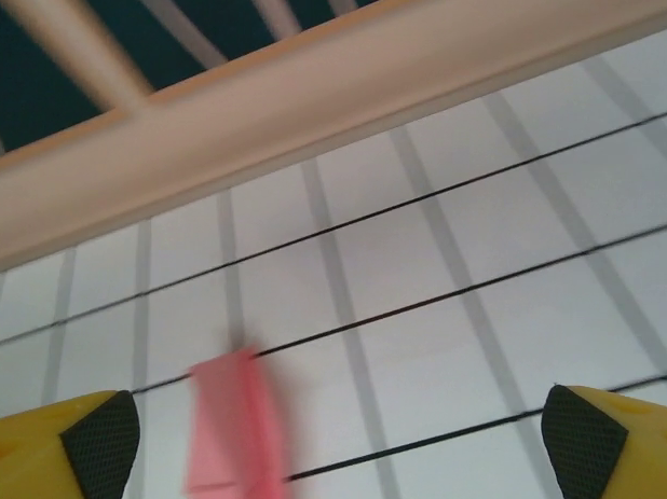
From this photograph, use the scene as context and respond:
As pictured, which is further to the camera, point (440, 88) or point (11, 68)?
point (440, 88)

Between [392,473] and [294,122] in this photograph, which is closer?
[392,473]

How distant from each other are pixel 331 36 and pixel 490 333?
295 mm

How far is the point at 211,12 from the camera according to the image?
355 millimetres

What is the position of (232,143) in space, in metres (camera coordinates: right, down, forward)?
(-0.110, -0.115, 0.464)

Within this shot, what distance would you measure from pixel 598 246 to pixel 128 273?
1.453 ft

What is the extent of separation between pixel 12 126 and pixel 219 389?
0.319 metres

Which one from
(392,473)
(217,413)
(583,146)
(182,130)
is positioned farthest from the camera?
(182,130)

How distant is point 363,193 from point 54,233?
1.245 feet

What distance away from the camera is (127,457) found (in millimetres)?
90

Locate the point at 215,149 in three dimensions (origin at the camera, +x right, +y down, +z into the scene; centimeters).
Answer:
(-12.9, -11.0, 46.7)

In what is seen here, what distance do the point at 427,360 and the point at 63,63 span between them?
392mm

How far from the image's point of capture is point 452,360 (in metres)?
0.319

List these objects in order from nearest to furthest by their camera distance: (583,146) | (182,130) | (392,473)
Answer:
(392,473)
(583,146)
(182,130)

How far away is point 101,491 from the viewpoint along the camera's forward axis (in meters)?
0.080

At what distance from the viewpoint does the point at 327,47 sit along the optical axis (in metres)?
0.400

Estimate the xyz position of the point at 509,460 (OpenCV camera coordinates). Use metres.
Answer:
(0.117, 0.140, 0.278)

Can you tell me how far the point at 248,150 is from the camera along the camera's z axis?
0.475 m

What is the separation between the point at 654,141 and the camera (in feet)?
1.193

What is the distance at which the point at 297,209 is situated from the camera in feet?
1.417

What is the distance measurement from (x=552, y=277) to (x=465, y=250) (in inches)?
2.71

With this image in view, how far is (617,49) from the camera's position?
1.390ft

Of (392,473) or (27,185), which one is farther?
(27,185)
